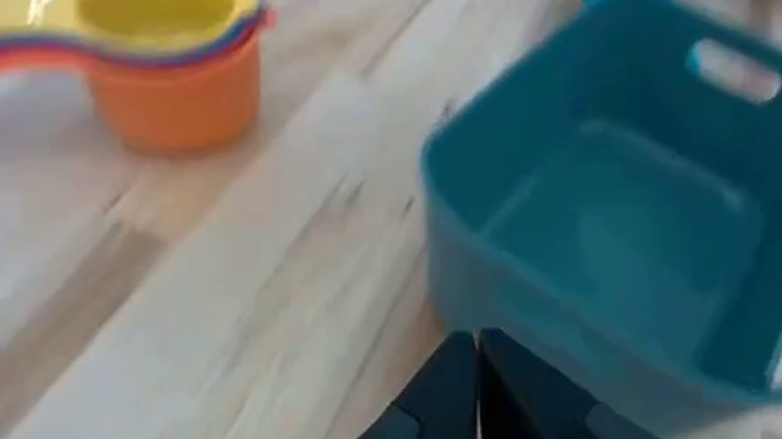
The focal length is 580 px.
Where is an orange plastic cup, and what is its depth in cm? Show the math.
Position in the image: (177, 110)
Edges: (105, 116), (260, 86)
Size in the image = sqrt((260 - 105)**2 + (116 - 86)**2) = 158 px
Real size ~ 7.2 cm
Depth = focal length * real size / size in the image = 580 * 7.2 / 158 = 26.4 cm
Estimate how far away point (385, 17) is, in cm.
39.5
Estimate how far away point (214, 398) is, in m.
0.221
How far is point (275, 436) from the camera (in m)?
0.216
